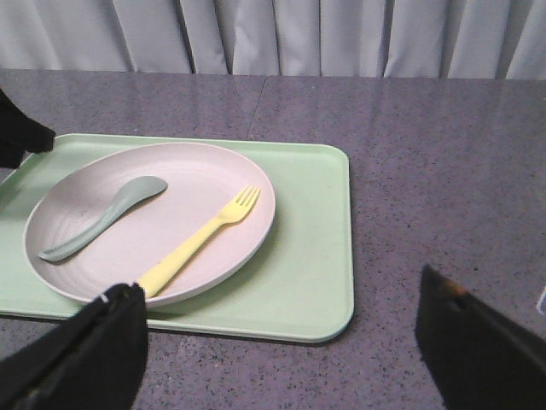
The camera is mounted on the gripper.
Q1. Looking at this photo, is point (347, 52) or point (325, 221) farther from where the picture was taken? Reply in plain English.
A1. I'd go with point (347, 52).

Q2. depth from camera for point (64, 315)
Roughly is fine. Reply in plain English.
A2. Depth: 33 centimetres.

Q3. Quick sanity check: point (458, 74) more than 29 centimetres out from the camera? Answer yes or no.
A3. Yes.

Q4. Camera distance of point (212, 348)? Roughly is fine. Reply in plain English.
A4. Depth: 31 centimetres.

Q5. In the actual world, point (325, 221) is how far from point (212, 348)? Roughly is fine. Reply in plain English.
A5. About 17 centimetres apart.

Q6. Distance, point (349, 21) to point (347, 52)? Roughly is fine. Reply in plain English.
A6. Estimated: 5 centimetres.

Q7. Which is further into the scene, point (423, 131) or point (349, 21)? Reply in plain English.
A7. Point (349, 21) is more distant.

